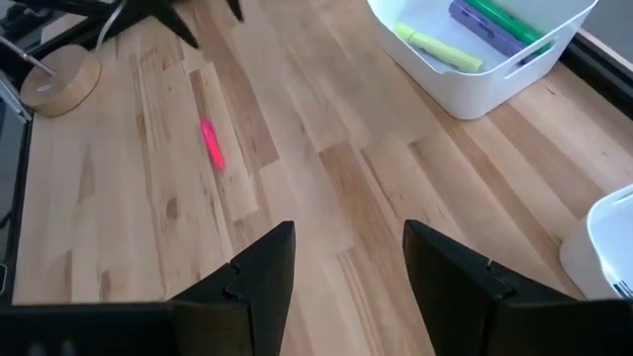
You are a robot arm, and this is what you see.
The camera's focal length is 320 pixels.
**Question:** Left or right: which way does the purple marker seen at (465, 14) travel to reach the pink marker seen at (212, 143) in this shot?
**Answer:** left

**Question:** In the picture, would the yellow marker seen at (449, 54) be moved right or left to get to the pink marker seen at (212, 143)?
**Answer:** left

**Question:** With a forward move of 50 cm, do the fingertips end up beyond where they'd be level with the yellow marker seen at (449, 54)? Reply YES or NO.
**Answer:** YES.

**Question:** Considering only the vertical axis of the image, is the pink marker seen at (212, 143) down or up from the purple marker seen at (465, 14)?
**Answer:** down

